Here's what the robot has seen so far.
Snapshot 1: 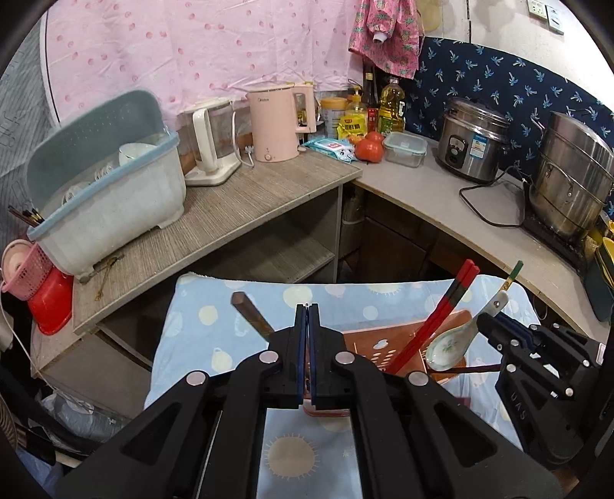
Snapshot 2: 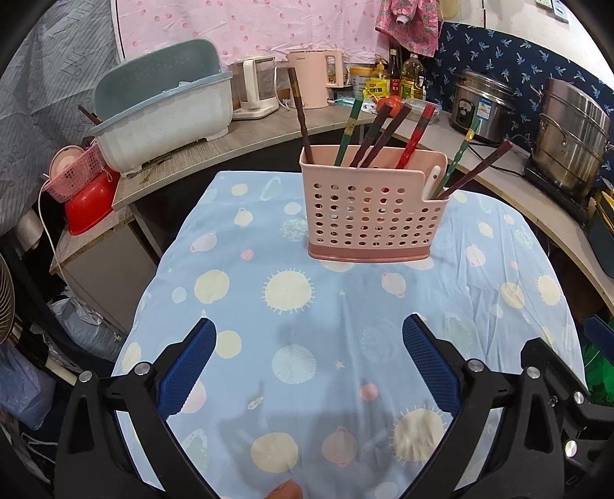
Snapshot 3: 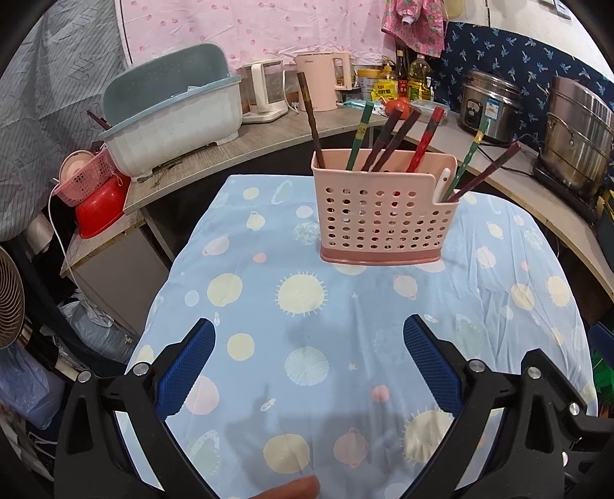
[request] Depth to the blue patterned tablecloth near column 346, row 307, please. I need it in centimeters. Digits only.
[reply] 28.5
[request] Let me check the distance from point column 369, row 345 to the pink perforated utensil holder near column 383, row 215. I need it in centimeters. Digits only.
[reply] 15.2
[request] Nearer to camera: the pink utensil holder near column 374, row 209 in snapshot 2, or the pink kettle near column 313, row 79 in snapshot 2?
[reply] pink utensil holder
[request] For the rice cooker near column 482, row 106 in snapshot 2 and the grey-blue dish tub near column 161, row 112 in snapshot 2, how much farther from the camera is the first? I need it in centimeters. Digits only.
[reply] 11.7
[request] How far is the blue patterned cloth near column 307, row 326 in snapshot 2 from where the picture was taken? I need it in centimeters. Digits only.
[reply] 26.7
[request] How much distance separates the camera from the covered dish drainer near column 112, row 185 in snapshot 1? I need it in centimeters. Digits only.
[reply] 30.8
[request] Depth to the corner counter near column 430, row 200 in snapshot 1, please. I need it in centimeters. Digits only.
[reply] 55.8
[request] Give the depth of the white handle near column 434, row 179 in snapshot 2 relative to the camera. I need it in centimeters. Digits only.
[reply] 27.7
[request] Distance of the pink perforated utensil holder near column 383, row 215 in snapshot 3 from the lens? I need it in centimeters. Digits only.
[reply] 26.8
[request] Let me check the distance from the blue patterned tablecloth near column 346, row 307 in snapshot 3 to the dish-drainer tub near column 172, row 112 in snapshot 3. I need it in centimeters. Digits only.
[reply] 56.6
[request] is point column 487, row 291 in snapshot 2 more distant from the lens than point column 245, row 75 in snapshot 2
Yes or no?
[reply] no
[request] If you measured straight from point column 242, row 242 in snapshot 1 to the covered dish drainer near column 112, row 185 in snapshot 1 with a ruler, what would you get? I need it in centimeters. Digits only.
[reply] 63.4
